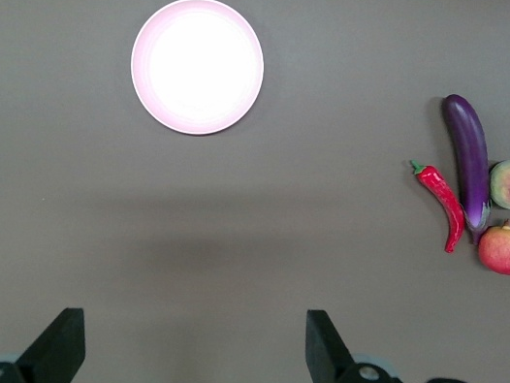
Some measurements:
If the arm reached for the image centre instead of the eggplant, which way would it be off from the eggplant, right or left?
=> Left.
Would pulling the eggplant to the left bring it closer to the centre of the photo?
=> Yes.
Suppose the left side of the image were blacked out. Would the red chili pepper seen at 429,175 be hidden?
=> No.
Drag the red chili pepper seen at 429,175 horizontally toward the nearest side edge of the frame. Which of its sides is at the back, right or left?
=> Left.
